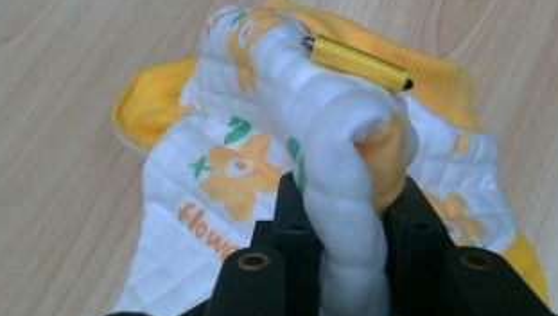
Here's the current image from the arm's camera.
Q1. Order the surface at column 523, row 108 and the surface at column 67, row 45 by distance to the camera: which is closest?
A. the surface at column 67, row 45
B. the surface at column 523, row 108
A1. B

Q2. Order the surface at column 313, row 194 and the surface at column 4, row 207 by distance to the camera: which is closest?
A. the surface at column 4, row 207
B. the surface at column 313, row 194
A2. B

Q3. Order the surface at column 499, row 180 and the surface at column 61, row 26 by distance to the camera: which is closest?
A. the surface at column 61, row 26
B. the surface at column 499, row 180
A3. B

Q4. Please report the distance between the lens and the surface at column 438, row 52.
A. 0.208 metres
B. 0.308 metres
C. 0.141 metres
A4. A

